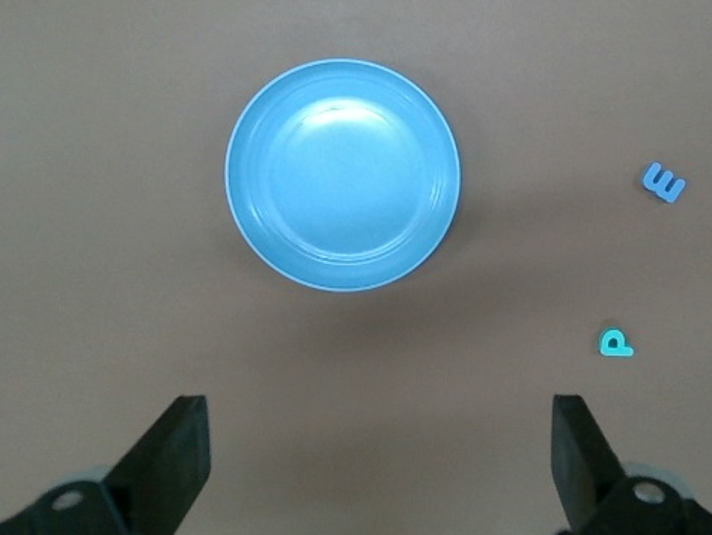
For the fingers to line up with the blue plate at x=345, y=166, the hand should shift 5.4 cm to the left.
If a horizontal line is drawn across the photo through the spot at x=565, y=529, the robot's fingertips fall above it.
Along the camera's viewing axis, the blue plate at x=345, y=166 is 50.7 cm out.
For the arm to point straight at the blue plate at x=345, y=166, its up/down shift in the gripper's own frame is 5.0 cm up.
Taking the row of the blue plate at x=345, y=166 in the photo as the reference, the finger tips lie below it.
